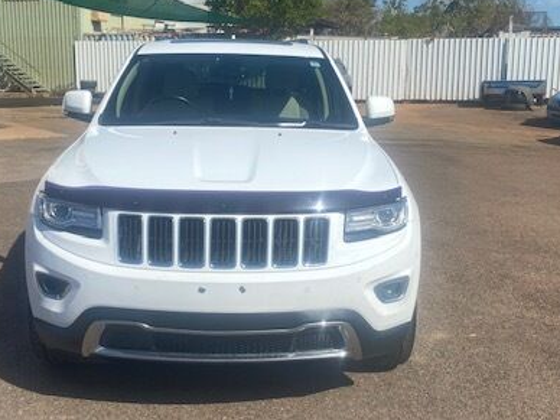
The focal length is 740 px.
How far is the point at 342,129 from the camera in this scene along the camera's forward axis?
456 cm

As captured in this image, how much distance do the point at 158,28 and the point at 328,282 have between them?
32.6 m

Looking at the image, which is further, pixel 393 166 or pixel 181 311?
pixel 393 166

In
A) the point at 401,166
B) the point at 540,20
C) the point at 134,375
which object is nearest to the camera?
the point at 134,375

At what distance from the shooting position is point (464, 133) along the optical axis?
16.9 meters

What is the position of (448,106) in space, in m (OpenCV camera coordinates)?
(5.45, -3.38, 24.18)

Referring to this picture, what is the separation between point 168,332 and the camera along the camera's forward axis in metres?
3.14

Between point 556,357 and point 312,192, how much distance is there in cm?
188

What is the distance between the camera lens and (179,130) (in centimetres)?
426

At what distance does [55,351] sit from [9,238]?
3232 millimetres

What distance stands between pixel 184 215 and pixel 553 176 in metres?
8.51

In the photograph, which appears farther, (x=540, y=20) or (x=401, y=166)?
(x=540, y=20)

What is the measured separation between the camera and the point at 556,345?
436cm

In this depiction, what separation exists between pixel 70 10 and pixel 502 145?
18.8 meters

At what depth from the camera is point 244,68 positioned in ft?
16.8

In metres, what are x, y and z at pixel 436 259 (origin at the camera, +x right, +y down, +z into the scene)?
(1.27, 0.39, 6.08)

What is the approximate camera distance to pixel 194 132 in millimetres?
4232

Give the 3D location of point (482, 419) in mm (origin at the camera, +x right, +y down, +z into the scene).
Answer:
(920, 950, 3455)

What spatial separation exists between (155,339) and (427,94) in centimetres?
2294

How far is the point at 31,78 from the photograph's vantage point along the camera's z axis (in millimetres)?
28260

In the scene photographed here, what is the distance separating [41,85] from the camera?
2814 centimetres

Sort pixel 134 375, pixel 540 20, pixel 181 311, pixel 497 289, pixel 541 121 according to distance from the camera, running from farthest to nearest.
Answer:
pixel 540 20
pixel 541 121
pixel 497 289
pixel 134 375
pixel 181 311

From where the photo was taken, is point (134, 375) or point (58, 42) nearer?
point (134, 375)
